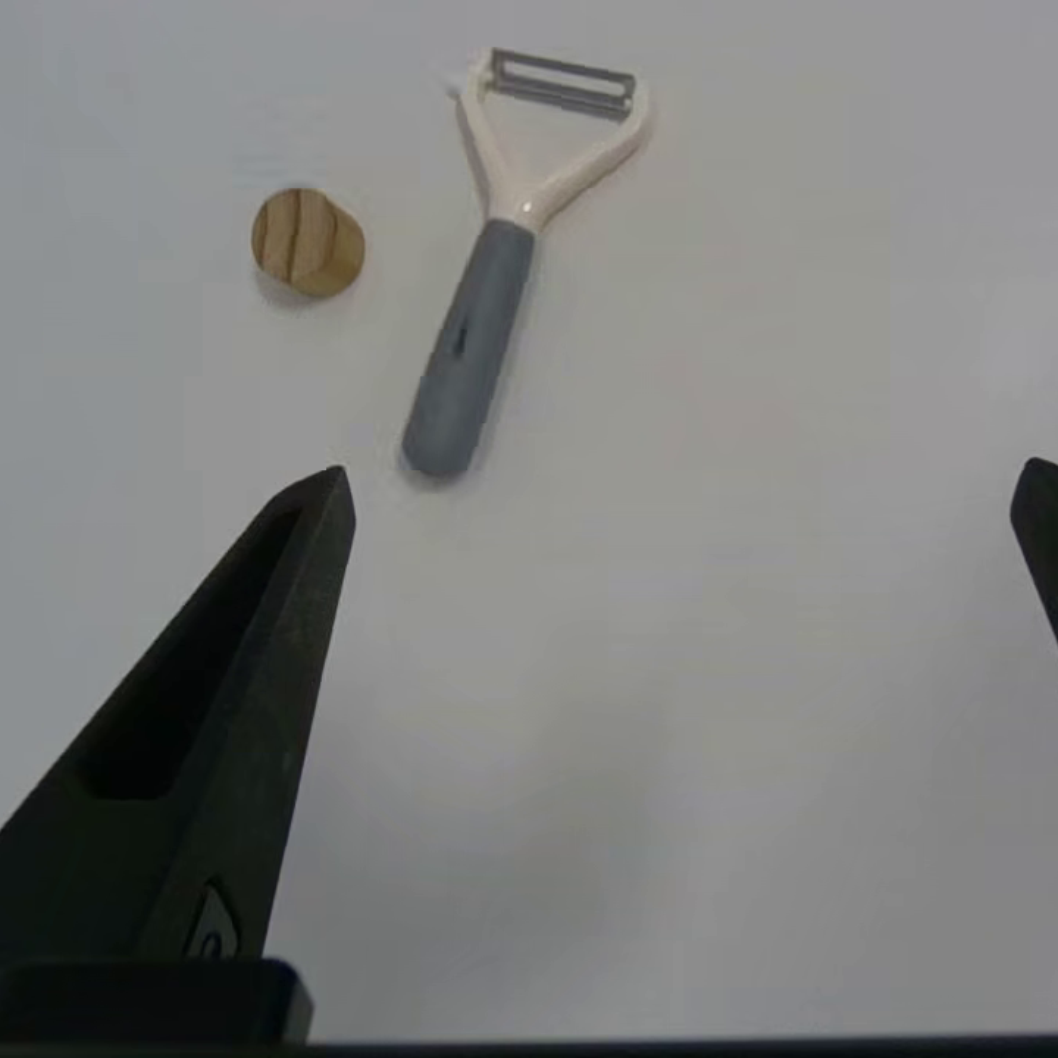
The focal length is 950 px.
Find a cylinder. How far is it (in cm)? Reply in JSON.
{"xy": [307, 243], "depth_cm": 31.4}
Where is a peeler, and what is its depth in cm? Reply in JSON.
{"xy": [507, 252], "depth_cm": 30.5}
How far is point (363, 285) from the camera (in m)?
0.33
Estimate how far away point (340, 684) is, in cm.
33.1
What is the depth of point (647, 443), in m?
0.31
